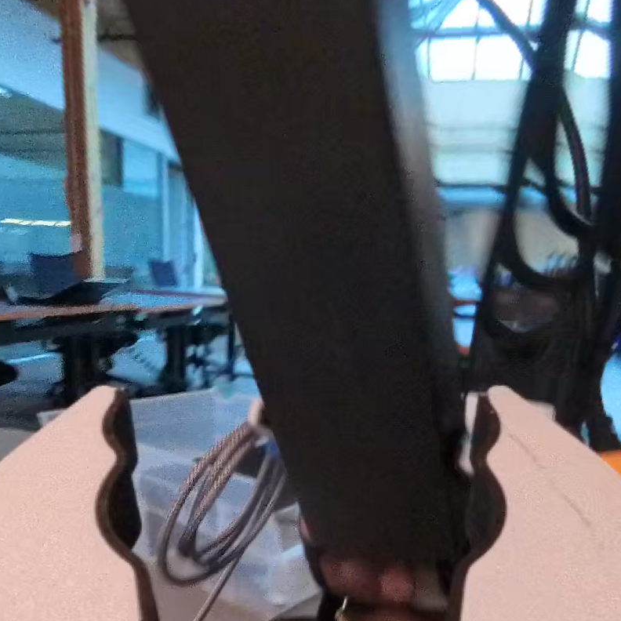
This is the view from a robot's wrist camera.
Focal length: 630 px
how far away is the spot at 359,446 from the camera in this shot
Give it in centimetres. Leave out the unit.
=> 15.2
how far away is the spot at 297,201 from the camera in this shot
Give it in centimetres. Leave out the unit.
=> 12.9
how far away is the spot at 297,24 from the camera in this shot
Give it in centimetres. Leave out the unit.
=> 11.5
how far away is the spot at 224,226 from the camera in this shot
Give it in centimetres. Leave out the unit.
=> 13.8
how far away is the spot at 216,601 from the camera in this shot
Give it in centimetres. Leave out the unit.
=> 42.0
